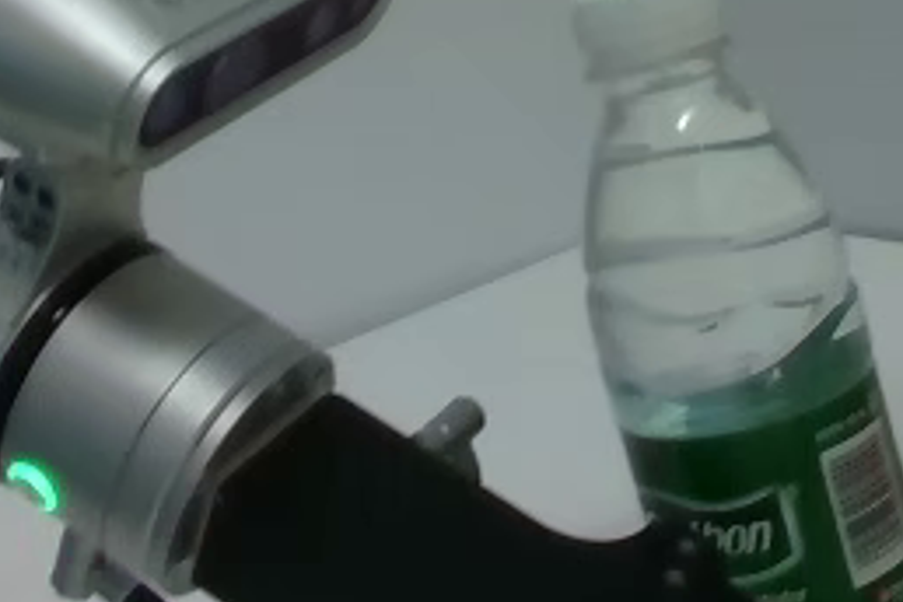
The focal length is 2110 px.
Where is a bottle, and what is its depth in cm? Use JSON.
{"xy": [726, 313], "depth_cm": 45.0}
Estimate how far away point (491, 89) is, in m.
0.97
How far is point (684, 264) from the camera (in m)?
0.45
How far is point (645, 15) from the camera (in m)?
0.45
